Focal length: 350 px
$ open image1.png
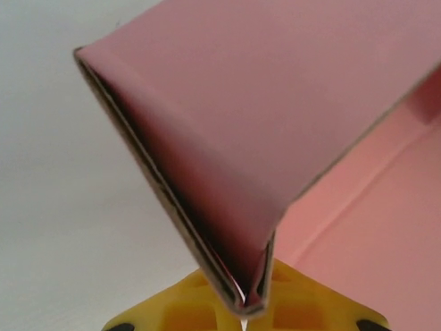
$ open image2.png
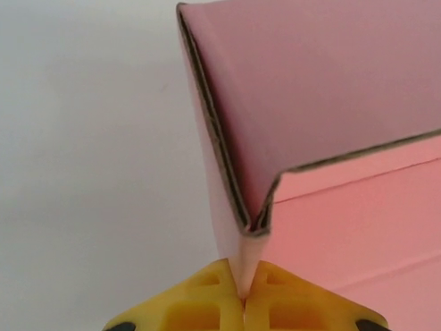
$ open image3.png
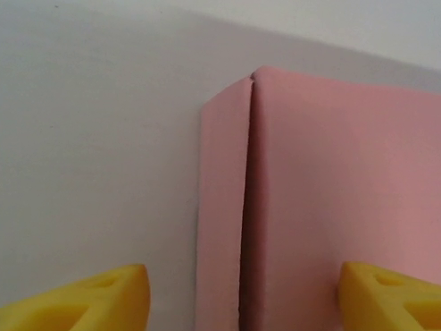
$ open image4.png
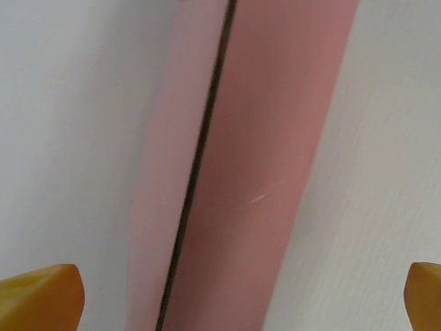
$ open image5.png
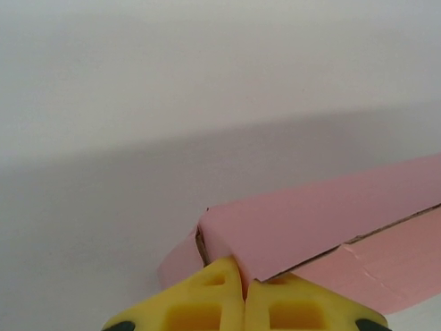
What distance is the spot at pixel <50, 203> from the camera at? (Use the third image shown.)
I'd say 4.2 in.
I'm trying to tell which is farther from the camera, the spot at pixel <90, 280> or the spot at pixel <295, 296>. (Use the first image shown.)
The spot at pixel <90, 280>, it's more distant.
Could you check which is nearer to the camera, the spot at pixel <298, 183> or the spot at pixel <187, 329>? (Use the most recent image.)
The spot at pixel <187, 329> is closer to the camera.
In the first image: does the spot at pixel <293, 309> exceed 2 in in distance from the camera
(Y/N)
Y.
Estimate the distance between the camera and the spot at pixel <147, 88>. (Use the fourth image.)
10.0 in or so.
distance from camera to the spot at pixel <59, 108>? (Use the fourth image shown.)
11.0 in from the camera.
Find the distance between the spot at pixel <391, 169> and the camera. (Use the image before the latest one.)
Close to 7.8 in.
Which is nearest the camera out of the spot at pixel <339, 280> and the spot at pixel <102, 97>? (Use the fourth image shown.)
That would be the spot at pixel <339, 280>.
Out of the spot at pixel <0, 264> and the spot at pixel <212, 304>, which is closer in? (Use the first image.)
The spot at pixel <212, 304>.
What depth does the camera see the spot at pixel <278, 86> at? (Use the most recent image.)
It's about 9.8 in away.
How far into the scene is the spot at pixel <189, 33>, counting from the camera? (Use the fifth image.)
9.5 in.
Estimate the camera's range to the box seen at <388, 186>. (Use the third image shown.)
About 4.1 in.
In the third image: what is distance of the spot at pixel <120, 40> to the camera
Close to 4.5 in.
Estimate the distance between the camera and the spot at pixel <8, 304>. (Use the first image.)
The spot at pixel <8, 304> sits about 8.8 in away.
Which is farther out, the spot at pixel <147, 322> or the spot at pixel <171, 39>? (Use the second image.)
The spot at pixel <171, 39> is the more distant one.
